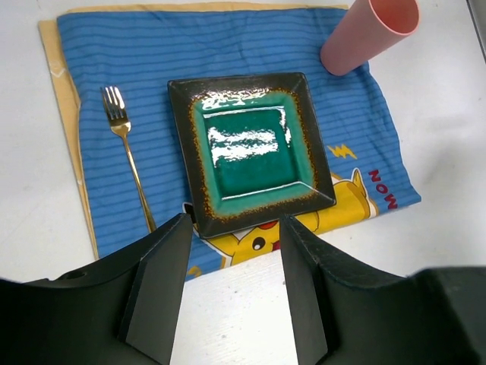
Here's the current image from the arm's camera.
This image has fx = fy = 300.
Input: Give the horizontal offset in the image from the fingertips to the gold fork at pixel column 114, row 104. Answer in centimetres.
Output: Left 16 cm
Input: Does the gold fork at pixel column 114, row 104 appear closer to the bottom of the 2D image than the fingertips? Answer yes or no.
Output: No
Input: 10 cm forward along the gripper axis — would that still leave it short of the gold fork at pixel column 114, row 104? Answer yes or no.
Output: Yes
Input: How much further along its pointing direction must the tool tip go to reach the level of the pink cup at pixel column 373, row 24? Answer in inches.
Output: 12 in
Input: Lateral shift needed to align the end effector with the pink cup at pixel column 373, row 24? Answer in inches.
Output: Right 7 in
